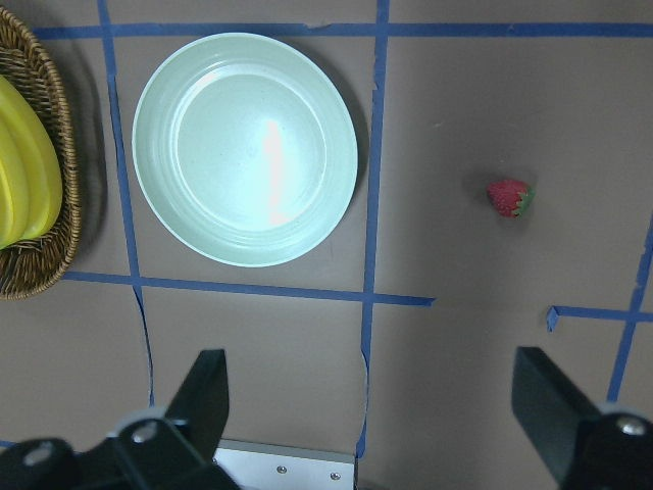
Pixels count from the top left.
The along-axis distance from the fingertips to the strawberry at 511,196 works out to 0.236 m.
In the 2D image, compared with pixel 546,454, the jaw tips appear higher.
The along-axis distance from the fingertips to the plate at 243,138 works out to 0.275 m.
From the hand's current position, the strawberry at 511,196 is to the right.
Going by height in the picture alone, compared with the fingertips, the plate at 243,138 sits higher.
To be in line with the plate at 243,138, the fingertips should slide 0.097 m left.
